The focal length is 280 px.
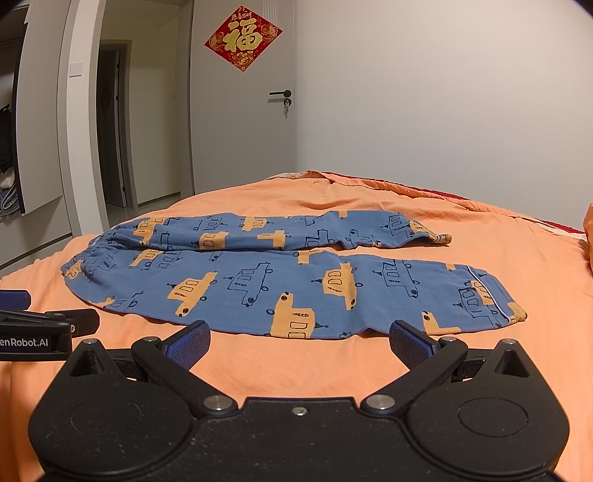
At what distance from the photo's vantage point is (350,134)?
69.29 inches

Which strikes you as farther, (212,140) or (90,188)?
(212,140)

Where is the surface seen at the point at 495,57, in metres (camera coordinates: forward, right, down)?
(1.073, 1.217, -1.244)

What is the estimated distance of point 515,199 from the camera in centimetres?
135.0

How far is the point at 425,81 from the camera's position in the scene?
4.533 feet

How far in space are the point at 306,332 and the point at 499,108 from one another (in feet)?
5.956

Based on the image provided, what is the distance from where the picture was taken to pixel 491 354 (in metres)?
0.073

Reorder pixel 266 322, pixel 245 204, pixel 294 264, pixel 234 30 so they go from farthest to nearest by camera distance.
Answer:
pixel 234 30, pixel 245 204, pixel 294 264, pixel 266 322

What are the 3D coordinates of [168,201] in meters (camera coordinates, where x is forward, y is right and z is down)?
(2.934, -1.551, -0.628)

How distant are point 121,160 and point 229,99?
185.7 centimetres

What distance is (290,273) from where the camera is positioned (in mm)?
357

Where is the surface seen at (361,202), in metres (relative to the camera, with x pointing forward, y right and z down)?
(0.601, 0.132, -0.117)

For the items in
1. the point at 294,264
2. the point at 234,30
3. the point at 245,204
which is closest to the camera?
the point at 294,264

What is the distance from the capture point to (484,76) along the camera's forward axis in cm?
117.0

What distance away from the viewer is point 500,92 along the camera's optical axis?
1153 millimetres

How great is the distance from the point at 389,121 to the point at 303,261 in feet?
5.270

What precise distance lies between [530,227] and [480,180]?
1.080 m

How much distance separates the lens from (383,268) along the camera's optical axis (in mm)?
364

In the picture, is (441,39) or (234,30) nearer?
(441,39)

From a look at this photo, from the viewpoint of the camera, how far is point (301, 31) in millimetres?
1568

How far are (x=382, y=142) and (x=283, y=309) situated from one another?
1697 millimetres

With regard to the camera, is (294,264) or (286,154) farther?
(286,154)

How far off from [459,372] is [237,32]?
231.6cm
